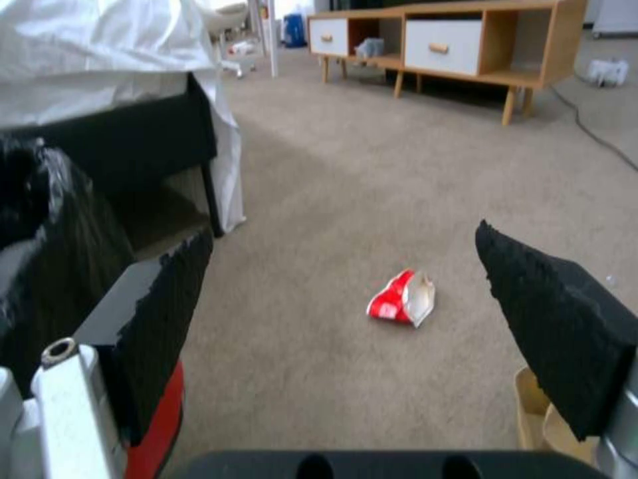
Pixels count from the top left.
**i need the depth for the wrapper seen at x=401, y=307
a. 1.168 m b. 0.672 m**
b

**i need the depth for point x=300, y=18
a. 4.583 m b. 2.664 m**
a

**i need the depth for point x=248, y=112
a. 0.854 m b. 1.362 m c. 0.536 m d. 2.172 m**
d

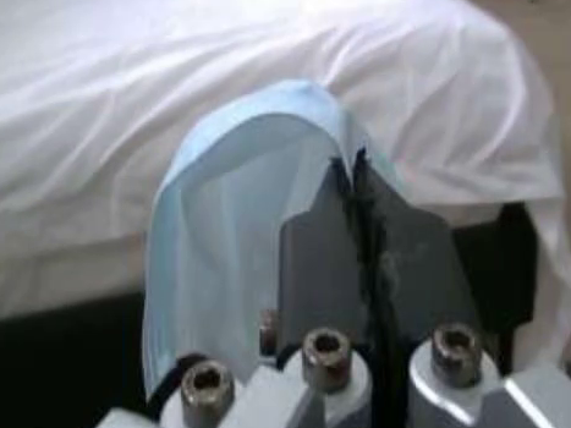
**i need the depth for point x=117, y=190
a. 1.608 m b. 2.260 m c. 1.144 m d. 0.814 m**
d

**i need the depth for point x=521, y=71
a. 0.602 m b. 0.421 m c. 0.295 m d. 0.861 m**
d

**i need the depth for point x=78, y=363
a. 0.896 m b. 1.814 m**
a

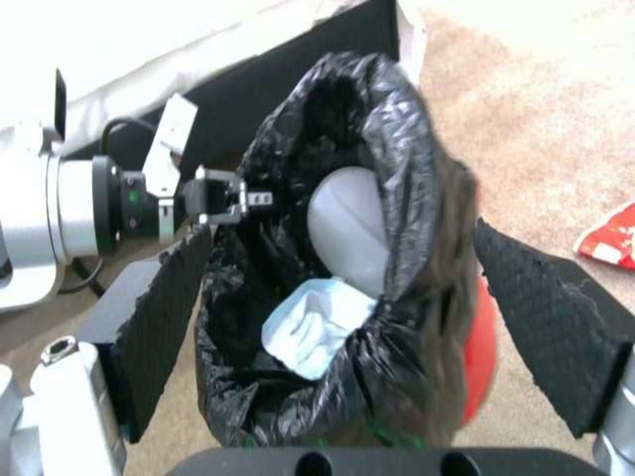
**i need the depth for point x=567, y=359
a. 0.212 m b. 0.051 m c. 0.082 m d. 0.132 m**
c

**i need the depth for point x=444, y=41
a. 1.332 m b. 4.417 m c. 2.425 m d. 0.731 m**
a

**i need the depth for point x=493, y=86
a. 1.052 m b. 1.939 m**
a

